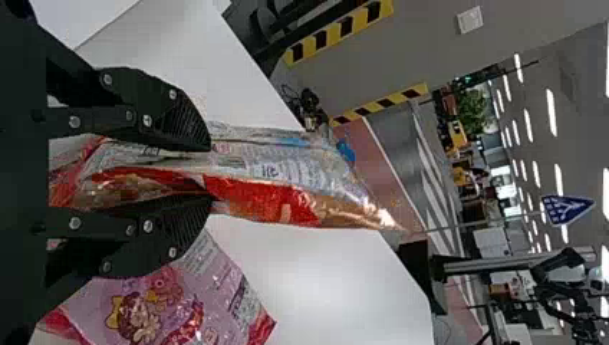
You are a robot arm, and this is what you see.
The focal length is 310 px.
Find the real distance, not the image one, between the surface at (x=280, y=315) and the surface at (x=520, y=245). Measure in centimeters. distance from the surface at (x=280, y=315) to the surface at (x=520, y=245) is roughly 953 centimeters
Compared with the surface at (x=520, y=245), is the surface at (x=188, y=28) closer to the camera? yes
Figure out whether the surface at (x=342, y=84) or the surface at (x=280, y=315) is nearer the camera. Comparing the surface at (x=280, y=315) and the surface at (x=342, y=84), the smaller distance from the camera belongs to the surface at (x=280, y=315).
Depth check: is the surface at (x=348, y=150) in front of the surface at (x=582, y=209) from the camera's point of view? yes
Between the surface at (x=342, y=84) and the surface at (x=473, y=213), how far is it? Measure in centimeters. The actual distance between the surface at (x=473, y=213) and the surface at (x=342, y=84) is close to 700 centimeters.
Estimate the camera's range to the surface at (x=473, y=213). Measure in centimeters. The camera sees the surface at (x=473, y=213) at a depth of 785 centimeters.
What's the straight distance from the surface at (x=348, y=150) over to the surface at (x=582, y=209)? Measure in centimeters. The surface at (x=348, y=150) and the surface at (x=582, y=209) sit about 315 centimeters from each other.
